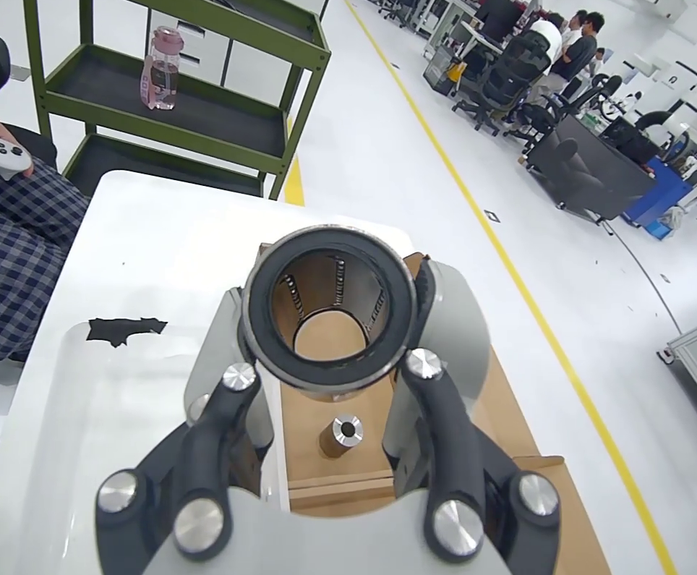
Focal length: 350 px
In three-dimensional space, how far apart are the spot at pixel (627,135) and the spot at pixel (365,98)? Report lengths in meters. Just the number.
2.164
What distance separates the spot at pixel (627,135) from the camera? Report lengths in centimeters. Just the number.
267.7
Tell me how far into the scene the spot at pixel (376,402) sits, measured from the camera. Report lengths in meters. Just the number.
0.486
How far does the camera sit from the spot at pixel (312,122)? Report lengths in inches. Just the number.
85.0
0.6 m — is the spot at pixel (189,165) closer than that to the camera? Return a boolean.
False
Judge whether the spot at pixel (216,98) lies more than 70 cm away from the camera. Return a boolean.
True
